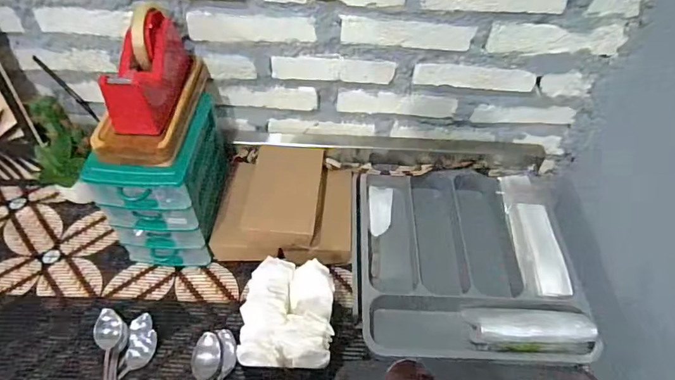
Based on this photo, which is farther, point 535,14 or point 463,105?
point 463,105

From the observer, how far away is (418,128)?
2.575 feet

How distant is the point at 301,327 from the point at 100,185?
1.060 feet

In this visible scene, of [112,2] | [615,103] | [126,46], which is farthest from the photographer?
[615,103]

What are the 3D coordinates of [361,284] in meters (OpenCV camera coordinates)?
(0.035, 0.138, 0.651)

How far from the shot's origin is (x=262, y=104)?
2.450ft

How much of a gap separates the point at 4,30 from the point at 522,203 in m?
0.83

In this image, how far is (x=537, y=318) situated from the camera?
606mm

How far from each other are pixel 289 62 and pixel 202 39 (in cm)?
13.0

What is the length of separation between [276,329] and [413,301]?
226 millimetres

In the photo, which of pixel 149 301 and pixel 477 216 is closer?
pixel 149 301

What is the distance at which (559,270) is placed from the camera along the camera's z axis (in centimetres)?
64.6

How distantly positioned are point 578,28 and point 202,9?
53.3 centimetres

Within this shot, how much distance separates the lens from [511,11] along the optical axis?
0.61 m

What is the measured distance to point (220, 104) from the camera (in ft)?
2.47

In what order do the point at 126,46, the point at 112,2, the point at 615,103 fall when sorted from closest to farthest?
the point at 126,46
the point at 112,2
the point at 615,103

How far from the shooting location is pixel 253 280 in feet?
1.92

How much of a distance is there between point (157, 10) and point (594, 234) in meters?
0.75

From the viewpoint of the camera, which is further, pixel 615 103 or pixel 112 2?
pixel 615 103

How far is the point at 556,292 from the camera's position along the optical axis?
630mm

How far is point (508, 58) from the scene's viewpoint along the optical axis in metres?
0.67

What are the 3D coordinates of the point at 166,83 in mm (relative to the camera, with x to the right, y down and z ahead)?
(-225, -140, 588)

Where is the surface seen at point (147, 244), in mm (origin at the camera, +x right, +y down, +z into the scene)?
(-289, 82, 676)
